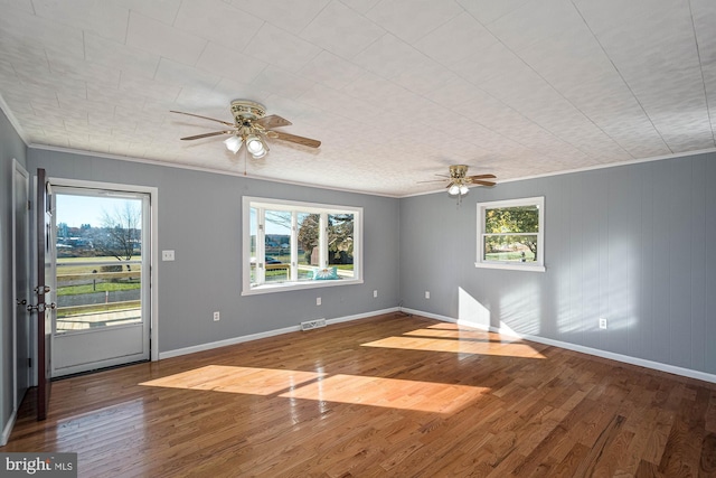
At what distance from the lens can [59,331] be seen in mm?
3539

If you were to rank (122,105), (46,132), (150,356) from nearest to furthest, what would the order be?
(122,105), (46,132), (150,356)

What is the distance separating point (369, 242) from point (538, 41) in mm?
4911

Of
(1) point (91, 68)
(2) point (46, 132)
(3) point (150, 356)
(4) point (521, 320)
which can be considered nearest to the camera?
(1) point (91, 68)

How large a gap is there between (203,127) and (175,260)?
208 centimetres

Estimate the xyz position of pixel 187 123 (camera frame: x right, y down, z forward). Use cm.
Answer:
(-142, -96, 273)

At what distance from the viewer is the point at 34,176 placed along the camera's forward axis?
3305mm

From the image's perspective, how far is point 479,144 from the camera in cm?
331

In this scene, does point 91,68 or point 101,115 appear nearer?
point 91,68

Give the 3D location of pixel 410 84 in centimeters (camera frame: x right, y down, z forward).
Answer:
(33, -97, 205)

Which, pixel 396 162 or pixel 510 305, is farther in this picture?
pixel 510 305

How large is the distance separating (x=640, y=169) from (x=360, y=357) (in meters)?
4.05

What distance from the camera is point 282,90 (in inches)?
83.6

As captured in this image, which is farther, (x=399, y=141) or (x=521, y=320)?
(x=521, y=320)

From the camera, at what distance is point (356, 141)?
319cm

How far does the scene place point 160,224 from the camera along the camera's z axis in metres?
4.06

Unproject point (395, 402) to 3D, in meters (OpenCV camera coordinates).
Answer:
(0.34, 1.49, 2.99)

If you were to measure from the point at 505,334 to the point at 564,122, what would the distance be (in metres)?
3.52

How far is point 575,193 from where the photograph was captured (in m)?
4.41

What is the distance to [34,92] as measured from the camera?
7.09 ft

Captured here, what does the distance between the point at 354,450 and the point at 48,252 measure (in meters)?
3.56

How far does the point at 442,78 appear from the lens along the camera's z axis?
1979mm

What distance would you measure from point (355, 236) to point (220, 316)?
276 centimetres
